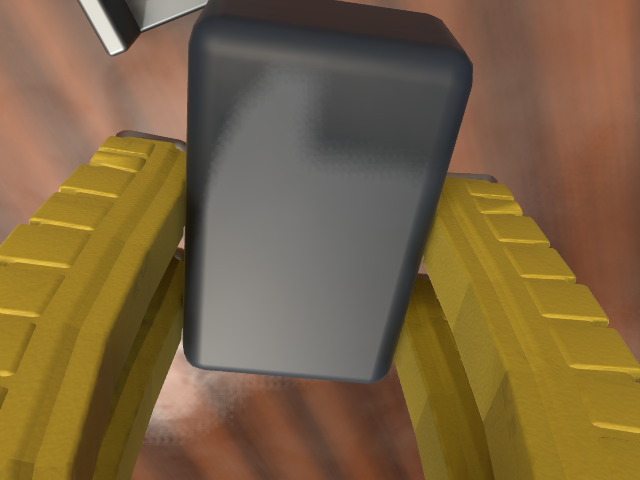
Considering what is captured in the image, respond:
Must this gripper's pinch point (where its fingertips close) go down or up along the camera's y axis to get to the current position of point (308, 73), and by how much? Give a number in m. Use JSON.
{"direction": "up", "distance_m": 0.030}

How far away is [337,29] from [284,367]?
78 millimetres

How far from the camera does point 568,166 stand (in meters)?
0.27

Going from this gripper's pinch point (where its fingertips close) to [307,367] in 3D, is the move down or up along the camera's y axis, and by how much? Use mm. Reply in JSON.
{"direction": "down", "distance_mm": 29}

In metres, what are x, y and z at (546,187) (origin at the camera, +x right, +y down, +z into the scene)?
(0.103, -0.024, 0.272)

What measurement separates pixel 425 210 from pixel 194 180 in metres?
0.05

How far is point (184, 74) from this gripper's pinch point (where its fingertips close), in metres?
0.12

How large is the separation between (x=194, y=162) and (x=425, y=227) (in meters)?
0.05

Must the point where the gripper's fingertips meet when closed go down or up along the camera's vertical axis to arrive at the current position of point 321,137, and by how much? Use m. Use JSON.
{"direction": "up", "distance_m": 0.020}

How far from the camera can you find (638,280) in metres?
0.30

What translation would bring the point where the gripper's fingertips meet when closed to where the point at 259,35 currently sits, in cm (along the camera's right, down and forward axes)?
(-0.6, -3.6, -4.5)

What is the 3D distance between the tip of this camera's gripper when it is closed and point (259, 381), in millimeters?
211

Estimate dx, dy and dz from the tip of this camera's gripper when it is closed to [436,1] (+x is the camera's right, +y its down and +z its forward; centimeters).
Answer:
(4.9, -9.1, 7.9)

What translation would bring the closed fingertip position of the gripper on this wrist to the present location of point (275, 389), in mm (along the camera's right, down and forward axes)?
(-21, 85, 198)

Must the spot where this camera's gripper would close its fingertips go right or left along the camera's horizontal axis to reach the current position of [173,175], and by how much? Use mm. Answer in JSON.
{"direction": "left", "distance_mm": 25}

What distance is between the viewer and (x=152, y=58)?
23.6 cm

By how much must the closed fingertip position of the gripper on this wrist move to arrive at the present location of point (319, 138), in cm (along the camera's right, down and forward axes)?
(0.5, -2.0, -3.7)

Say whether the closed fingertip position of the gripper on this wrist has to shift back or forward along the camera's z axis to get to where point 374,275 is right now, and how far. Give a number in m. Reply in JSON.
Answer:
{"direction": "back", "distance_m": 0.019}

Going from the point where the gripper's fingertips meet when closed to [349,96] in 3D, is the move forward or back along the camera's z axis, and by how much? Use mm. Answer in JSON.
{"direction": "back", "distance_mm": 41}

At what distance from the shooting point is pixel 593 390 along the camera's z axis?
0.281ft
